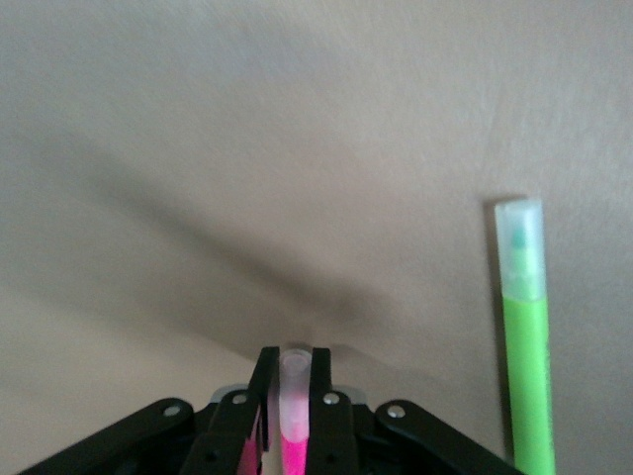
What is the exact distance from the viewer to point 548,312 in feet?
0.50

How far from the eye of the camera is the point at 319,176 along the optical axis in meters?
0.15

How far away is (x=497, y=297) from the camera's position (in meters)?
0.15

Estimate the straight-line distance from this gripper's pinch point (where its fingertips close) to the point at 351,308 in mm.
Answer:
42

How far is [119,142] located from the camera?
152 mm

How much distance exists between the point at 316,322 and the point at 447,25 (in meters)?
0.12

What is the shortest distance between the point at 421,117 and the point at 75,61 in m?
0.13

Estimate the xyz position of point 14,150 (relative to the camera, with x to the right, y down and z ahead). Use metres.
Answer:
(-0.127, -0.038, 0.158)

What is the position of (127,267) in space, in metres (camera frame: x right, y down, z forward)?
(-0.085, 0.012, 0.169)

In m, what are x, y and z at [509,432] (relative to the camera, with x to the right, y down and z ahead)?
(0.086, 0.087, 0.172)

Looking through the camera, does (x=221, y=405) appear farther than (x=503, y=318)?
No

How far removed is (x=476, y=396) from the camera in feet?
0.55

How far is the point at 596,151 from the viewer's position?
13.1 cm

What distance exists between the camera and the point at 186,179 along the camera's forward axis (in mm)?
153

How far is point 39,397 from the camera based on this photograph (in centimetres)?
20.2

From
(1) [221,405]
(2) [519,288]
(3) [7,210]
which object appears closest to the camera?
(1) [221,405]

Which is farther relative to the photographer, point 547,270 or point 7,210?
point 7,210

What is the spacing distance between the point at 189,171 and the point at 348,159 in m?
0.06

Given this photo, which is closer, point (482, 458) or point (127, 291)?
point (482, 458)

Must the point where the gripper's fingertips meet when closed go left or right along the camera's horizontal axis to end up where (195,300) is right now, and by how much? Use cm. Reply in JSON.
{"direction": "left", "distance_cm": 4.5}

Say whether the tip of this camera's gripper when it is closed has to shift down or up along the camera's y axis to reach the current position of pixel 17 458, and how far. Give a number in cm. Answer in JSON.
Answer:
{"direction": "down", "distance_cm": 6.2}

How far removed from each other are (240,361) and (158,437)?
3.06 inches

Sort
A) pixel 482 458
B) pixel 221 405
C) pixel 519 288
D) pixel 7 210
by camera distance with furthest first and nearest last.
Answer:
pixel 7 210
pixel 519 288
pixel 221 405
pixel 482 458

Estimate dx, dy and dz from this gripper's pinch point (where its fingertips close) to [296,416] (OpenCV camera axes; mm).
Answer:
(0, 11, -3)

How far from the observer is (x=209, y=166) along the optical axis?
0.493 ft

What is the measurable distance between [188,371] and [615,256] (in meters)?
0.19

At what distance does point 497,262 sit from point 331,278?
6.5 cm
